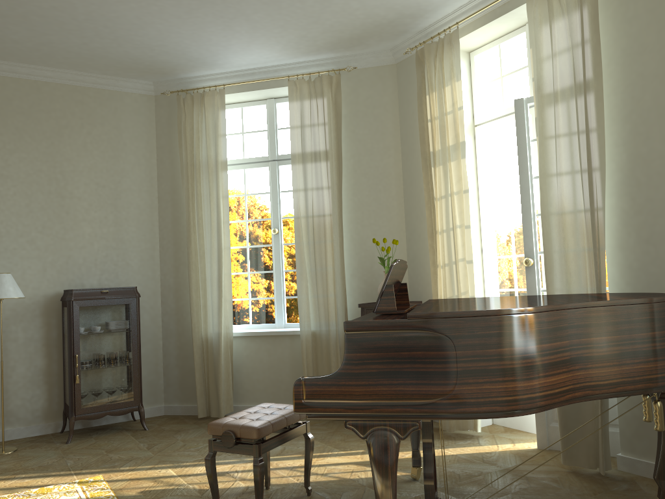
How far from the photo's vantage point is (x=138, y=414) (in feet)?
19.8

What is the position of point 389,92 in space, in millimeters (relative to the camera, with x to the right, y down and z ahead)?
(572, -1578, 5793)

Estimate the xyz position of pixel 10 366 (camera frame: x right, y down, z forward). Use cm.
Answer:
(-306, 111, 546)

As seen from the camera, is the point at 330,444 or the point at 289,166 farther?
the point at 289,166

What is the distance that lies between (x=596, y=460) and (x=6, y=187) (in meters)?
5.56

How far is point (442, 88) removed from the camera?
16.3 ft

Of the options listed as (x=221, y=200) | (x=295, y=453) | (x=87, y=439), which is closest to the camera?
(x=295, y=453)

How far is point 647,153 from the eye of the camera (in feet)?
12.0

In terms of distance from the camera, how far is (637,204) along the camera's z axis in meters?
3.71

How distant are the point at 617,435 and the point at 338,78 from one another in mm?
3964

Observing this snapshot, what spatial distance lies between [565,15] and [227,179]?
137 inches

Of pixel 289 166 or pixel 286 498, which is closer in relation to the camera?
pixel 286 498

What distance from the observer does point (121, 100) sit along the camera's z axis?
20.3 feet

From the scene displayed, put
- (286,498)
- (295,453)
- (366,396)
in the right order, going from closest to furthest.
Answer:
(366,396) < (286,498) < (295,453)

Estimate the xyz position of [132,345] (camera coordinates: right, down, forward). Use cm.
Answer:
(-193, 92, 554)

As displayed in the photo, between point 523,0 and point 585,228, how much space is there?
1.88 m

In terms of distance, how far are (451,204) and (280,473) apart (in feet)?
8.31

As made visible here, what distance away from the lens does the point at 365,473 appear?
3.98 m

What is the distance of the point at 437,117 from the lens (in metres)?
5.01

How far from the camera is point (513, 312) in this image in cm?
244

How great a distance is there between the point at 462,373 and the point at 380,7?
3497mm

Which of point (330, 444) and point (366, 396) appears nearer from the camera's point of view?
point (366, 396)

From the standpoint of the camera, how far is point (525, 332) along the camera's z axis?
246 cm
